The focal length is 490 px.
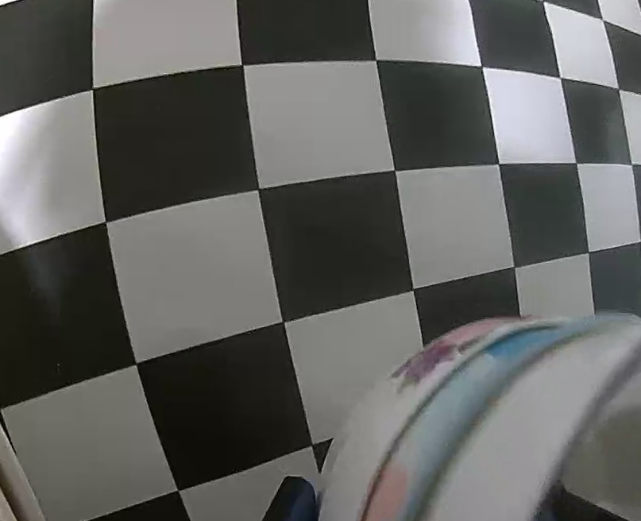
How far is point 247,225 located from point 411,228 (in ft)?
0.18

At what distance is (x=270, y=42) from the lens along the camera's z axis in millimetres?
147

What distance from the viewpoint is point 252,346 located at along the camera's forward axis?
144mm

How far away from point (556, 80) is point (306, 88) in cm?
11.5

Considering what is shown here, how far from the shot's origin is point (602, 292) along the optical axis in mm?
196

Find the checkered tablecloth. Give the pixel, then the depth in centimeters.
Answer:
[276,152], 14.7 centimeters

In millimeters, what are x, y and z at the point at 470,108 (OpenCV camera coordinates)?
(53, -59, 171)

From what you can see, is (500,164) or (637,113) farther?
(637,113)

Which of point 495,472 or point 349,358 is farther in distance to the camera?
point 349,358

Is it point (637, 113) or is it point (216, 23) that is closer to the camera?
point (216, 23)

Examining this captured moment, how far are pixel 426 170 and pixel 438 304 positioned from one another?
0.05m

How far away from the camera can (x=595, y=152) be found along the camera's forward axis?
19.5 centimetres

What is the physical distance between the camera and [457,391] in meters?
0.09

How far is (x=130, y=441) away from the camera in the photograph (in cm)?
13.0

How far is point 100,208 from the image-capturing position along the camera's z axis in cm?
13.0

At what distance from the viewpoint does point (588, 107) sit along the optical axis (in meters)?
0.19

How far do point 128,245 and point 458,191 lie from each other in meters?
0.11

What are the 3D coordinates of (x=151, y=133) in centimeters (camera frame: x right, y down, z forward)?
(-5.1, -3.9, 13.5)
